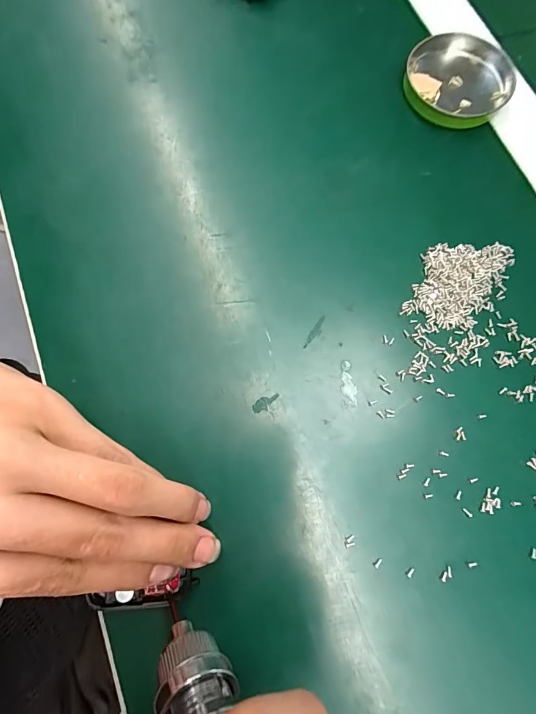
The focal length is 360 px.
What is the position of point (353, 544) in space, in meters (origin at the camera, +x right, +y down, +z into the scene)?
(0.040, 0.087, 0.167)

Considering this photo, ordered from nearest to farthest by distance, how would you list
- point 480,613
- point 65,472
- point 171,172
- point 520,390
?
point 65,472
point 480,613
point 520,390
point 171,172

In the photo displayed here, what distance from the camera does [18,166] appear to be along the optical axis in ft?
0.680

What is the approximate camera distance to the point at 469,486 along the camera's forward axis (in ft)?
0.568

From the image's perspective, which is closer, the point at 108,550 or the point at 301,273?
the point at 108,550

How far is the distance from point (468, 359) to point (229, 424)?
12.9cm

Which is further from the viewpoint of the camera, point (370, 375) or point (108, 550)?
point (370, 375)

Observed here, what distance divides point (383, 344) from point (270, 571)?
0.404 ft

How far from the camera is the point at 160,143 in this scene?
0.718 feet

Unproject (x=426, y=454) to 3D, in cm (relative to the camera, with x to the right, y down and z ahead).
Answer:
(7.8, 4.8, 17.7)

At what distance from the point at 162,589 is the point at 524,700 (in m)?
0.156

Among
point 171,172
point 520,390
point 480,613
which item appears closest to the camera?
point 480,613

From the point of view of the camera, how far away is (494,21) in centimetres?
111.7

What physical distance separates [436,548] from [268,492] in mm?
81

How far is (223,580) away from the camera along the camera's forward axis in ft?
0.538

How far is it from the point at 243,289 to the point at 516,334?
148 millimetres

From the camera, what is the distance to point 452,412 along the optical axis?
0.182 metres

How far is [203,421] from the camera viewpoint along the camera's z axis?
178 mm

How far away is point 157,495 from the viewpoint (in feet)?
0.441

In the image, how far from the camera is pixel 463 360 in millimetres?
188

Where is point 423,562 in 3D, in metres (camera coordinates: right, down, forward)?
(0.071, 0.094, 0.165)

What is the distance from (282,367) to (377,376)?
49mm

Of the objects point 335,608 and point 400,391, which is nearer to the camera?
point 335,608
